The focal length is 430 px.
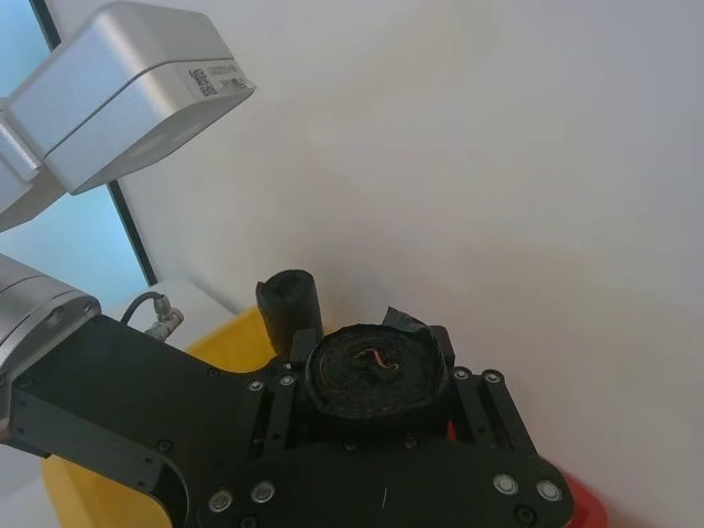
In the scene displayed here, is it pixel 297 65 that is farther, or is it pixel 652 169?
pixel 297 65

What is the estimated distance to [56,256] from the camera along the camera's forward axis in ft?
2.665

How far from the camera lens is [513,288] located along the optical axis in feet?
0.848

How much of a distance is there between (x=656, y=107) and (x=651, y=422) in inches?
6.47

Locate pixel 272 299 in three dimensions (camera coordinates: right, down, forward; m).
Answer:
(-0.064, 0.028, 0.338)

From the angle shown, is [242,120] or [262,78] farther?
[242,120]

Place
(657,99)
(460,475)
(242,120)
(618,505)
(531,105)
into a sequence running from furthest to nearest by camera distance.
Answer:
(242,120) > (618,505) > (531,105) > (657,99) > (460,475)

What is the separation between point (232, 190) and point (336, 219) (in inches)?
6.79

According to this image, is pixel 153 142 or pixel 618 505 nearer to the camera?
pixel 153 142

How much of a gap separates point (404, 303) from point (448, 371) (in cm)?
20.1

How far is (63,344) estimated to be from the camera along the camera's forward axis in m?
0.156

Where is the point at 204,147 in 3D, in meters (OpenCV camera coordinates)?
(-0.167, -0.129, 0.479)

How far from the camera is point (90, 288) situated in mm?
875

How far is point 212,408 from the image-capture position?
15.8cm

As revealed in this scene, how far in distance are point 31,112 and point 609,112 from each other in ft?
0.664

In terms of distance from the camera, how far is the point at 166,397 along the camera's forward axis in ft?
0.507

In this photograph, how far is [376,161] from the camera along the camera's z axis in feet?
0.971

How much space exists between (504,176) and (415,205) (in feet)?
0.230

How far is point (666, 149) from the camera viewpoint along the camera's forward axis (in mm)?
173

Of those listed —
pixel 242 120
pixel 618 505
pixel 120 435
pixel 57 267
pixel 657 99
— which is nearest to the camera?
pixel 120 435

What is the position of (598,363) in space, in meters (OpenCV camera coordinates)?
(0.135, 0.055, 0.237)

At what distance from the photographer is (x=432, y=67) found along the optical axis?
0.234 m

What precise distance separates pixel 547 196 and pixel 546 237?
0.074ft
